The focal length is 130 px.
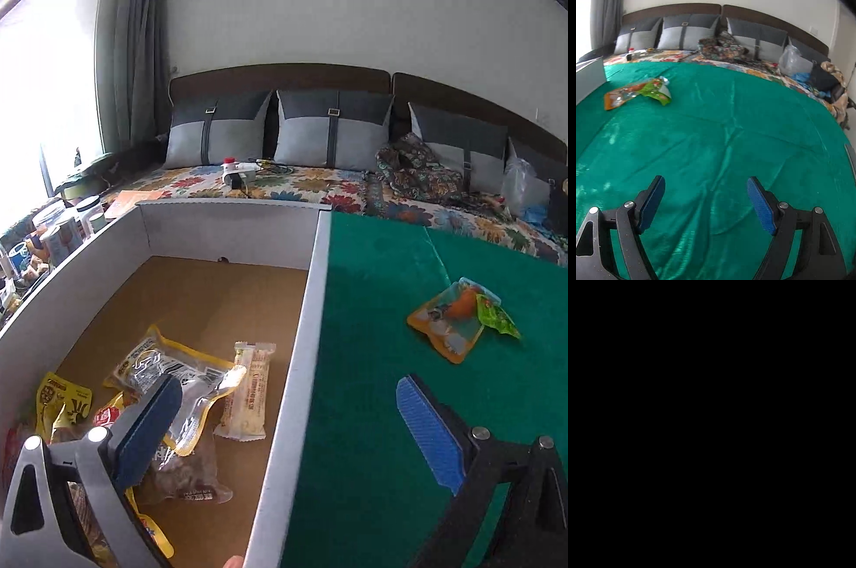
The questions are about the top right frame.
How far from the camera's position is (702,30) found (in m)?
0.897

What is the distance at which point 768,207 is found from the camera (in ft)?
0.234

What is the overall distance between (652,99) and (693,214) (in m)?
0.242

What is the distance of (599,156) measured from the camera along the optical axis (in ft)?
0.469

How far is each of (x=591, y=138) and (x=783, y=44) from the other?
146.1cm

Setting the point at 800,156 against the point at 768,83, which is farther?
the point at 768,83

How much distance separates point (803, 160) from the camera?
0.204 meters

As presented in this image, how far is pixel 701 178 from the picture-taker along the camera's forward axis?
15.5cm

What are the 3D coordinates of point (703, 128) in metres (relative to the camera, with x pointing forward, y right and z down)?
(0.216, -0.020, -0.018)

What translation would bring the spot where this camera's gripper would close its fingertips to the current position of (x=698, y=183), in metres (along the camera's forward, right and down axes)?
(0.022, -0.011, 0.013)

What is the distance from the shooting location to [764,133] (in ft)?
0.766

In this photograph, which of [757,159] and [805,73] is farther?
[805,73]

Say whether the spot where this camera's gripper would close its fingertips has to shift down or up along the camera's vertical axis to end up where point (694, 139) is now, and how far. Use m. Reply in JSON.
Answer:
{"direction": "up", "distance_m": 0.040}

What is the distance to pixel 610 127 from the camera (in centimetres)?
18.4

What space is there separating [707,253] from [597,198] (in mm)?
145

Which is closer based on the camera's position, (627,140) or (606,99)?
(627,140)

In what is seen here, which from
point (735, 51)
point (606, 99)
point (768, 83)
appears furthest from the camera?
point (735, 51)

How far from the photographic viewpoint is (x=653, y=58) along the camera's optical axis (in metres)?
0.775

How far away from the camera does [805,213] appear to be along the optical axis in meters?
0.063

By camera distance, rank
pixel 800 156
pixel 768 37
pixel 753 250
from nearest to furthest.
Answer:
1. pixel 753 250
2. pixel 800 156
3. pixel 768 37

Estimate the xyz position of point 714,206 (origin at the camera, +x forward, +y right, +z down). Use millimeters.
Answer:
(135, 0, 73)

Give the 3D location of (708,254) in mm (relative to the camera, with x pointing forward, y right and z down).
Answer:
(96, -4, 114)

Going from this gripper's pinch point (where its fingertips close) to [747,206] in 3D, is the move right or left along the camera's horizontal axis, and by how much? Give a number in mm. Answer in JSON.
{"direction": "right", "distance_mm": 48}

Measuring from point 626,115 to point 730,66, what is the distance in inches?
28.82

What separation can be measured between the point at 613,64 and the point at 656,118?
1.064 m

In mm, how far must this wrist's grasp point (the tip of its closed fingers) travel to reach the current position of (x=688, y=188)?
32

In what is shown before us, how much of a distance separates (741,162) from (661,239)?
14.0 centimetres
